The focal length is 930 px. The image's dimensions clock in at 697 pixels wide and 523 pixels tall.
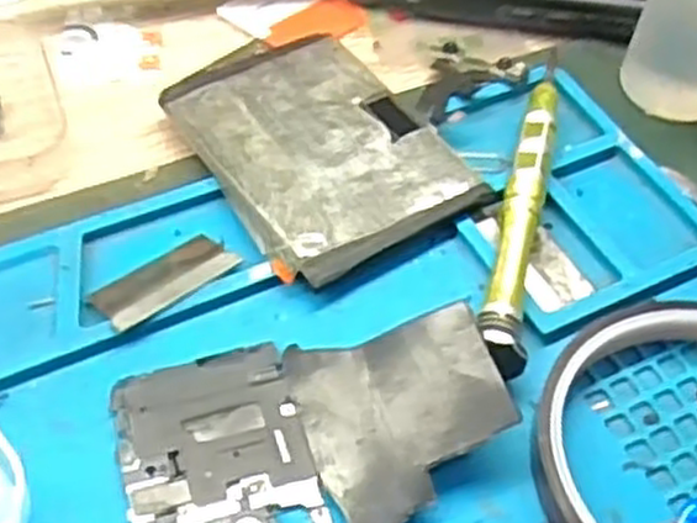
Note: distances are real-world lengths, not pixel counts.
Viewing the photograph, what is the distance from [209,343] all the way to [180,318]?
11 mm

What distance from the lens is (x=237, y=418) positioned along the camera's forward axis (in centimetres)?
22.3

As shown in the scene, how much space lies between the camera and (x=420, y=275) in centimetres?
25.8

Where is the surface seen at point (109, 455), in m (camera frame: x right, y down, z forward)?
(-0.056, 0.045, 0.215)

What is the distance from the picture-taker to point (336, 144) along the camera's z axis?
10.74 inches

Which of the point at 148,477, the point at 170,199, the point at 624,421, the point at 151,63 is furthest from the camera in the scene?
the point at 151,63

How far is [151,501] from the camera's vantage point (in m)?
0.21

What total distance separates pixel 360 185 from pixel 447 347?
0.192 ft

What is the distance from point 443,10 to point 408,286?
12.6cm

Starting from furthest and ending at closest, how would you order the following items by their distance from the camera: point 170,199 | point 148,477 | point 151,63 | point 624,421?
point 151,63 → point 170,199 → point 624,421 → point 148,477

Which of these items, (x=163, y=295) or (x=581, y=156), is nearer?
(x=163, y=295)

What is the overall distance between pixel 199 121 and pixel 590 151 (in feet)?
0.40

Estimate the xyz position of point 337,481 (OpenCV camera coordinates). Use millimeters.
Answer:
(-3, 51, 215)

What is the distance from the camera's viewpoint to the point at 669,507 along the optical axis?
8.67 inches

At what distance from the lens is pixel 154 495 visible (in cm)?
21.0

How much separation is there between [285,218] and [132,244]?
4.4 centimetres

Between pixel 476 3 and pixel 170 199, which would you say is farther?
pixel 476 3

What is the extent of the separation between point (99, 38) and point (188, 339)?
132 millimetres

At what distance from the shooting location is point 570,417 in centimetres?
23.5

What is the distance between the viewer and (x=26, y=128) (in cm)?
28.6

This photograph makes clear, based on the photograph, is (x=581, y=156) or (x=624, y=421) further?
(x=581, y=156)

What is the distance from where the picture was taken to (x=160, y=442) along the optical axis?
218mm

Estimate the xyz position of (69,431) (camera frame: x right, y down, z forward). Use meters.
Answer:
(-0.066, 0.040, 0.220)
